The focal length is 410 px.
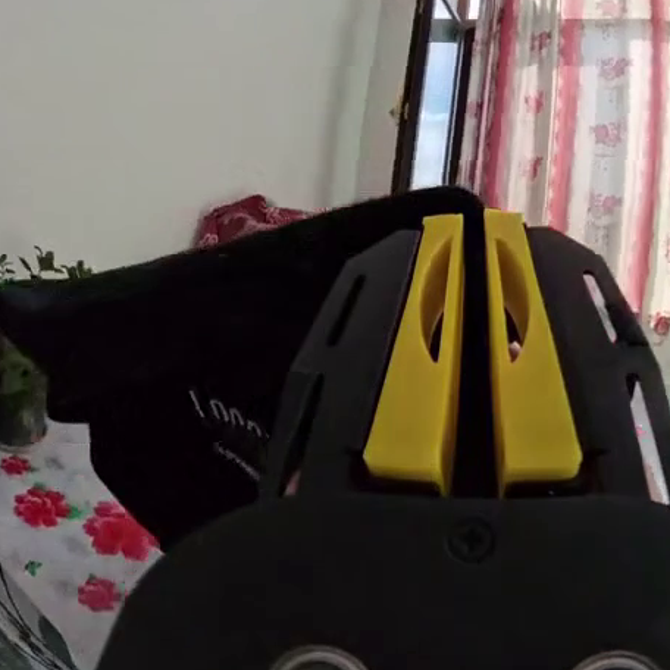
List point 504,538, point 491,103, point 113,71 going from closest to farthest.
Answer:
point 504,538 → point 113,71 → point 491,103

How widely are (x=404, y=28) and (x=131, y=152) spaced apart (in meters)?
1.764

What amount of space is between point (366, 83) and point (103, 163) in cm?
168.1

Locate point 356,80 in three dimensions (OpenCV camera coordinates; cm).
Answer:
(6.2, -152.8, 220.8)

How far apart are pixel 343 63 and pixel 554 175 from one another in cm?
141.1

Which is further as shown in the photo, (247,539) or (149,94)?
(149,94)

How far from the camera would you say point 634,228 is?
152.4cm

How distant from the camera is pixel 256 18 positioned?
1615 mm

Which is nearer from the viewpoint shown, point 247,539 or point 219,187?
point 247,539

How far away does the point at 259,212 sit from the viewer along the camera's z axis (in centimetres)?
181.7

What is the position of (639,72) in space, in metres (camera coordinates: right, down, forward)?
(1.418, -1.204, 1.300)

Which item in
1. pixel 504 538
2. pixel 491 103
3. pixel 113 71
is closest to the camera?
pixel 504 538

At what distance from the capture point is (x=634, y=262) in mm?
1559

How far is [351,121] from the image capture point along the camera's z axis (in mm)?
2284

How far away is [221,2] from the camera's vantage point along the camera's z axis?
146.7 cm

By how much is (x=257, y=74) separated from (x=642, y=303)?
2170mm

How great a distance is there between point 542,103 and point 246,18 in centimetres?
155.6

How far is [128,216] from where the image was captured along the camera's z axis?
154.4 centimetres

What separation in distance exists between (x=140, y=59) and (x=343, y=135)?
1273mm

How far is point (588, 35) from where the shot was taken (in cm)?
140.0

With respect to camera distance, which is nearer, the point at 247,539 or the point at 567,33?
the point at 247,539

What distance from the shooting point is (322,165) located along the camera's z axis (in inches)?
87.51

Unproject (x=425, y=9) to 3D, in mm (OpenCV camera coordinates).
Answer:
(362, -1573, 1563)
